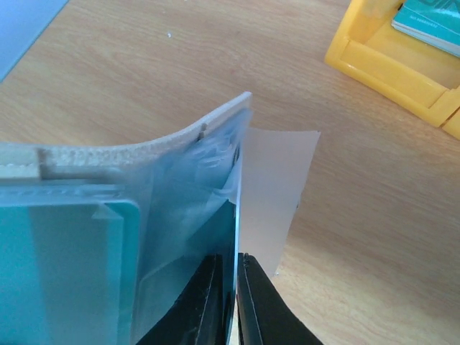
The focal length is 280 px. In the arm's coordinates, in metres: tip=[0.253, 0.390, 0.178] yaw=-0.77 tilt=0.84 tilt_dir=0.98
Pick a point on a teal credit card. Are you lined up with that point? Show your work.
Teal credit card: at (69, 255)
Spot straight below the gripper: (268, 276)
Error right in the image ≈ -0.021 m
Error up in the image ≈ 0.002 m
Image right, in the arm's axes = (cos(yaw), sin(yaw)) = (cos(-0.77), sin(-0.77)) = (0.718, -0.696)
Image up, in the arm's axes = (-sin(yaw), cos(yaw)) = (0.696, 0.718)
Move = error right × image right + error up × image up = -0.021 × (0.718, -0.696) + 0.002 × (0.696, 0.718) = (-0.014, 0.016) m
Goal = tip + move = (0.253, 0.390) + (-0.014, 0.016) = (0.239, 0.406) m
Length of the move = √((-0.014)² + 0.016²) = 0.021 m
Lined up (within 0.02 m)? 0.021 ≥ 0.02, so no
